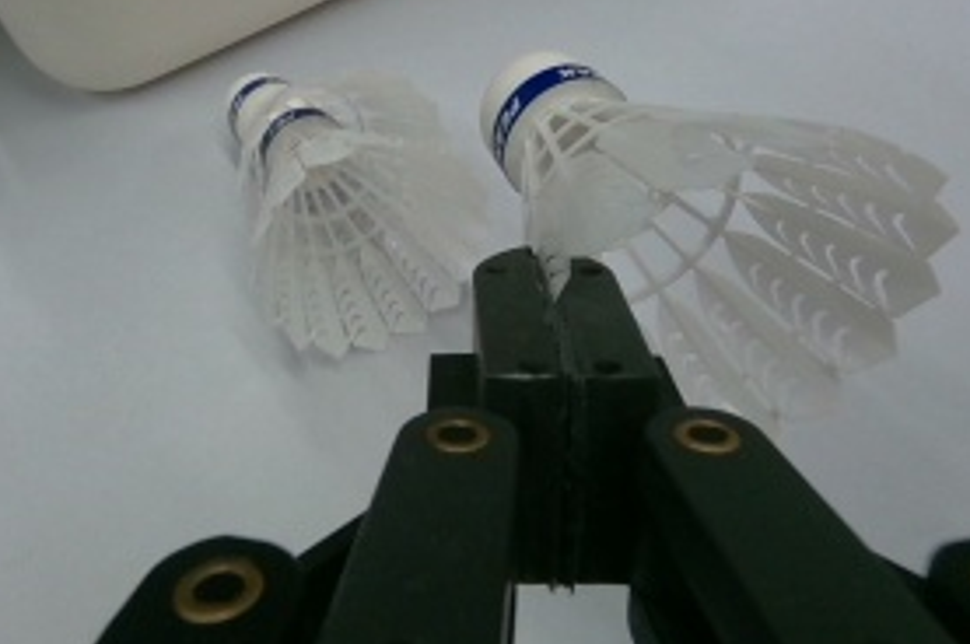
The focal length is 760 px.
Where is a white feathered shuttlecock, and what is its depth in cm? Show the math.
Position in the image: (765, 222)
Edge pixels: (525, 204), (915, 305)
Size in pixels = sqrt((915 - 525)^2 + (305 - 204)^2) = 403 px
Actual size ≈ 6.4 cm
Depth = focal length * actual size / size in pixels = 760 * 6.4 / 403 = 12.1 cm
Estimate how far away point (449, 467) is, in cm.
6.8
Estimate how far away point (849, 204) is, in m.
0.121
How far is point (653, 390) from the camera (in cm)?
7.8
